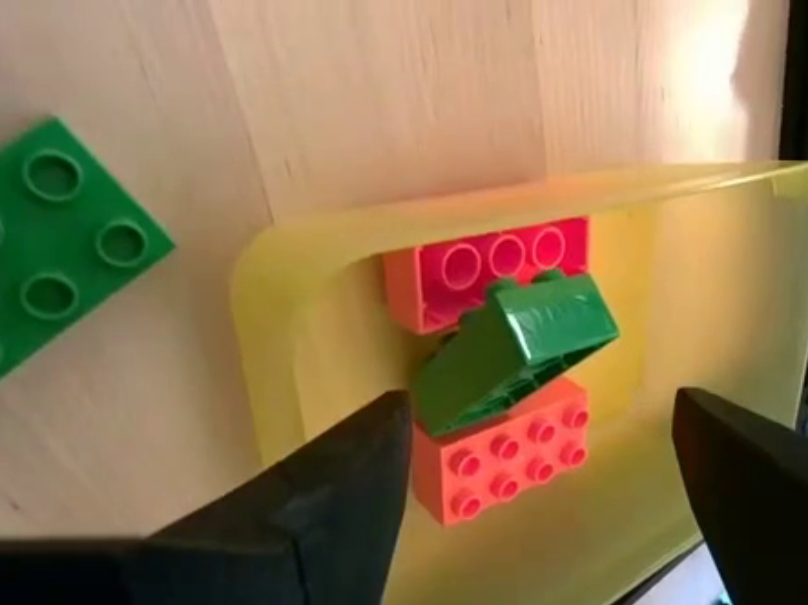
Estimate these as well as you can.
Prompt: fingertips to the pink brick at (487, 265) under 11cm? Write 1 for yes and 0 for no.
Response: 1

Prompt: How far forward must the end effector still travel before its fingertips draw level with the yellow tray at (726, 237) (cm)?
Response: approx. 13.5cm

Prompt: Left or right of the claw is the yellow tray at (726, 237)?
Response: right

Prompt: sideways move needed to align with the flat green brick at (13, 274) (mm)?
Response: left by 99mm

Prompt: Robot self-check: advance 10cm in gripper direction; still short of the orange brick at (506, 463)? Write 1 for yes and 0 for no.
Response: 0

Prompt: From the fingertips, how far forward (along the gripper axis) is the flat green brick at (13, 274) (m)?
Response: approx. 0.011m

